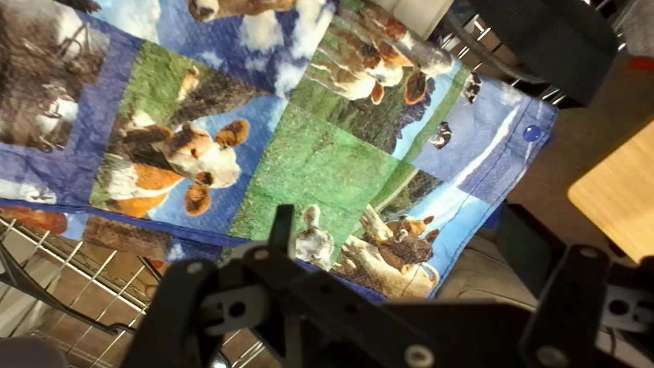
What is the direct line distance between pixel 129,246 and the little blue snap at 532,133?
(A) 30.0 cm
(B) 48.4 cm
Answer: (A) 30.0 cm
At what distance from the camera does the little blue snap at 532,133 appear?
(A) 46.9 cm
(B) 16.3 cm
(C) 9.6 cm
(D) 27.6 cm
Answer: (D) 27.6 cm
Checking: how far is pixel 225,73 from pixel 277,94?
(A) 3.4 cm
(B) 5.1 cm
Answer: (A) 3.4 cm
